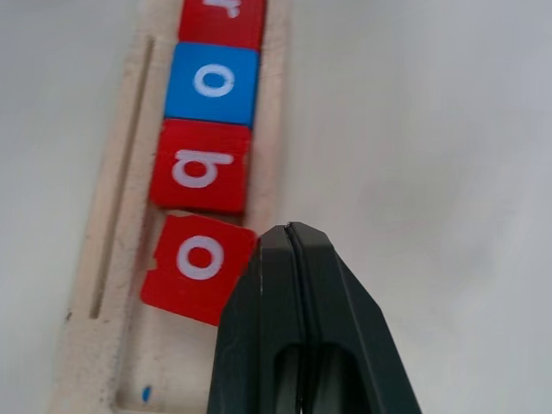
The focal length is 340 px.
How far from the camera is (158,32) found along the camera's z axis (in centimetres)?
12.9

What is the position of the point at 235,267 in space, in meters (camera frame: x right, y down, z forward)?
(-0.010, 0.018, 0.099)

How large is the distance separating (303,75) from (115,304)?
105 millimetres

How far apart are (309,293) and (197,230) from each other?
0.050 metres

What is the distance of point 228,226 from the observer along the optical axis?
10.4 centimetres

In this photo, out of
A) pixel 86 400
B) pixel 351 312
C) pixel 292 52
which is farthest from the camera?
pixel 292 52

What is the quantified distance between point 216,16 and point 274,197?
0.068 metres

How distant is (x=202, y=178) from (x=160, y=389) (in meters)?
0.065

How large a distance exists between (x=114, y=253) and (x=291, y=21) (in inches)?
4.25

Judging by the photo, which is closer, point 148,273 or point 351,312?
point 351,312

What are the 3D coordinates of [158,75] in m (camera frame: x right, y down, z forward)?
(-0.041, -0.048, 0.124)

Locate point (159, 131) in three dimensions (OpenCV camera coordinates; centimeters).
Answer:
(-3.7, -2.5, 11.3)

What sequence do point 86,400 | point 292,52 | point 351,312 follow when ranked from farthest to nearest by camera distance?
point 292,52 > point 86,400 > point 351,312

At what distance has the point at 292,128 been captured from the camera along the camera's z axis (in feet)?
0.415

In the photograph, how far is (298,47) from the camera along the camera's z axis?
0.435 ft

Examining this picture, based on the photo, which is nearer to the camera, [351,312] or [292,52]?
[351,312]

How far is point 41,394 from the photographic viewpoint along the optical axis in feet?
0.319

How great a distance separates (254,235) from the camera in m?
0.102

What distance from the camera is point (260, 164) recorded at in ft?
0.393

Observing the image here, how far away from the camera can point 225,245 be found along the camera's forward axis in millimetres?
102

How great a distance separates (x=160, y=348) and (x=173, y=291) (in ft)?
0.067

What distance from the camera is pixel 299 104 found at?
0.423 ft
